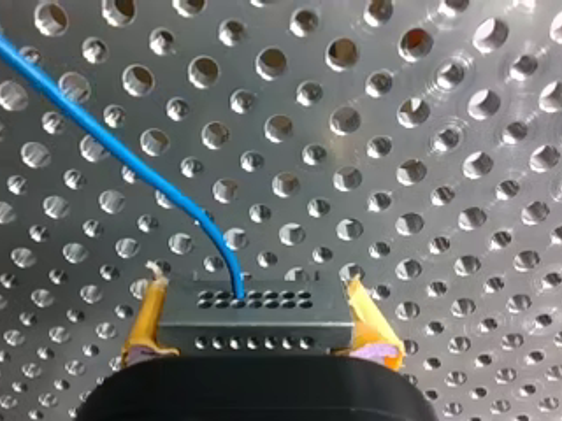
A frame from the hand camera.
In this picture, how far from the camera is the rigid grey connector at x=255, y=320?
110 mm.
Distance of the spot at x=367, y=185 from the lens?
177 mm.
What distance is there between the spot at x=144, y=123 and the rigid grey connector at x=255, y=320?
83 mm.
